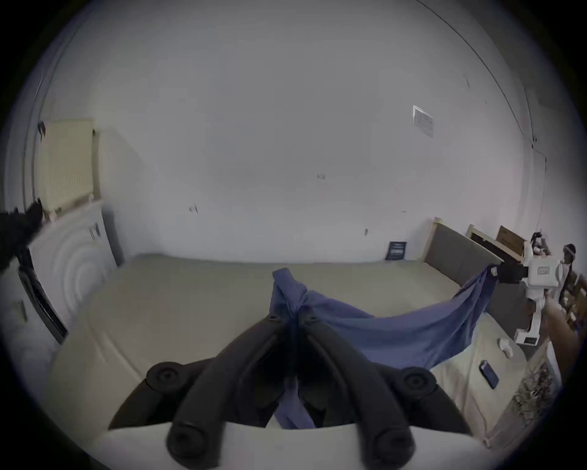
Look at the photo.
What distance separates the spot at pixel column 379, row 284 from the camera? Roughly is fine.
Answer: 821 mm.
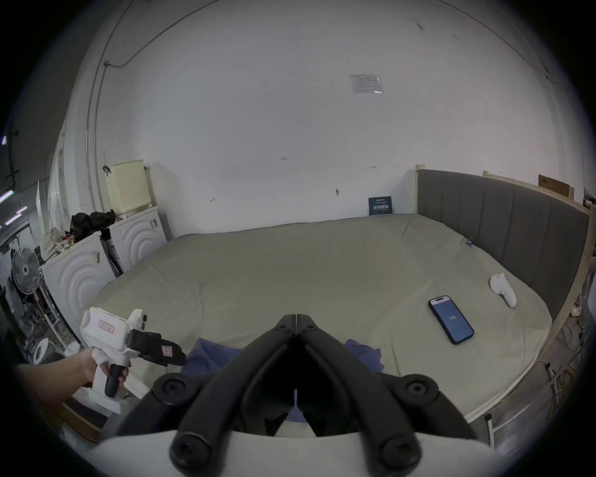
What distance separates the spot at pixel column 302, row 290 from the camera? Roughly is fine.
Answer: 532 mm.
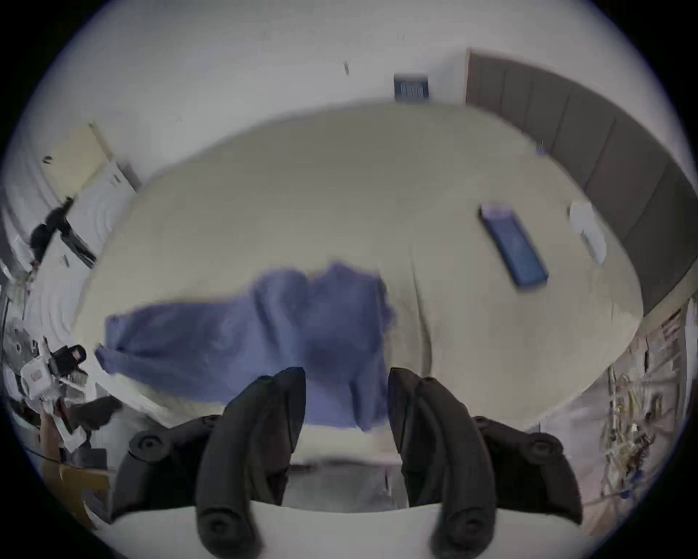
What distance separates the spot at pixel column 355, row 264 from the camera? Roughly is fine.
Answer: 279 mm.
